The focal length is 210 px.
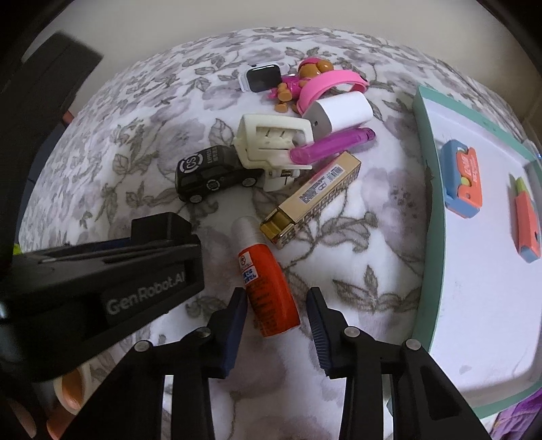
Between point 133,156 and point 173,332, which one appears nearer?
point 173,332

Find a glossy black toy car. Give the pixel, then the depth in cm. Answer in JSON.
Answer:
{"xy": [213, 174], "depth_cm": 13.6}

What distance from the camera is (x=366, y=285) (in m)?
0.12

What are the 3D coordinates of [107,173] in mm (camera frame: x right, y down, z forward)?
(-212, -83, 192)

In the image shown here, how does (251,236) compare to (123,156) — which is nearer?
(251,236)

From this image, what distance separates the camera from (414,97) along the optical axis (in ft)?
0.47

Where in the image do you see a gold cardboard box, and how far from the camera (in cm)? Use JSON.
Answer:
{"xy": [311, 199], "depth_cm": 12.0}

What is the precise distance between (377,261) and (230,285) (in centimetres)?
9.6

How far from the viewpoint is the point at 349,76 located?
0.389 feet

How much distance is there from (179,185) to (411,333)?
19.0 centimetres

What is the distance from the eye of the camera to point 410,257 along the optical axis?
0.391ft

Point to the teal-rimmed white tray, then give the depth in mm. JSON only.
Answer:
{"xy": [430, 189], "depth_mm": 118}

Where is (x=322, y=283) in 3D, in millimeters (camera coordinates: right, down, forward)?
(29, 28, 124)

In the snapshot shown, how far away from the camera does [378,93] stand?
167 millimetres

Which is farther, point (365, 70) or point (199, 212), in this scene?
point (365, 70)

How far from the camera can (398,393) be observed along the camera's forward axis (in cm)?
4.2

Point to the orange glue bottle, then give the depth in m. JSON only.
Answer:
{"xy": [267, 287], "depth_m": 0.108}

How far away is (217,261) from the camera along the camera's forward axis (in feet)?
0.45

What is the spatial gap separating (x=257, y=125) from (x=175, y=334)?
152 millimetres

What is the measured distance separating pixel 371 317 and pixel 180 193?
157 mm

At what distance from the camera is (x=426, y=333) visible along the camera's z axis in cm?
8.3
